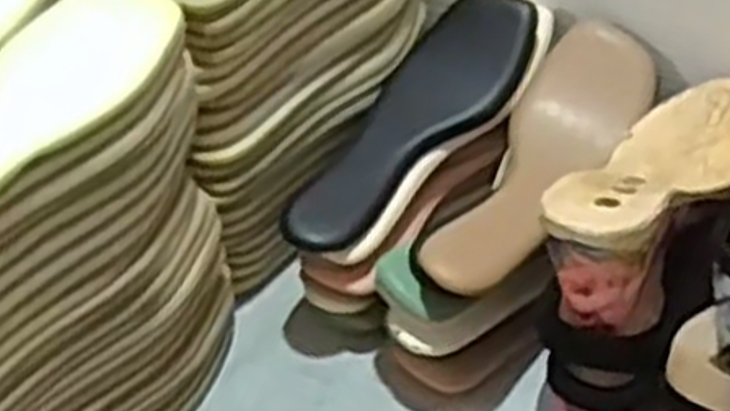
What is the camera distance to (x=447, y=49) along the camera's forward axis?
831 mm

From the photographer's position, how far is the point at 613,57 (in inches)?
32.05

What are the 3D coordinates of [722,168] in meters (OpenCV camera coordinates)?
(0.218, -0.022, 0.738)

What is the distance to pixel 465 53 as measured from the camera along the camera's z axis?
32.37 inches

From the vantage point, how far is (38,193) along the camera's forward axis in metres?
0.608

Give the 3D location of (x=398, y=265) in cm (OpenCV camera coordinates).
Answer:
(2.1, 3.7, 75.2)

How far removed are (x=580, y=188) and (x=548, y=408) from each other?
0.177 meters

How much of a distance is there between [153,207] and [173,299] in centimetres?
6.4

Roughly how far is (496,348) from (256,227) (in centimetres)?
17.9

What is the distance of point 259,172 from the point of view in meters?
0.800

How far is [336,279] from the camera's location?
76.3cm

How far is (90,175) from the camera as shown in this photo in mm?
631

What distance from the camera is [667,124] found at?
2.538ft

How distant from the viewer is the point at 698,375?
25.04 inches

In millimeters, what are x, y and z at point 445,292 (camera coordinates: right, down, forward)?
(48, 52, 725)
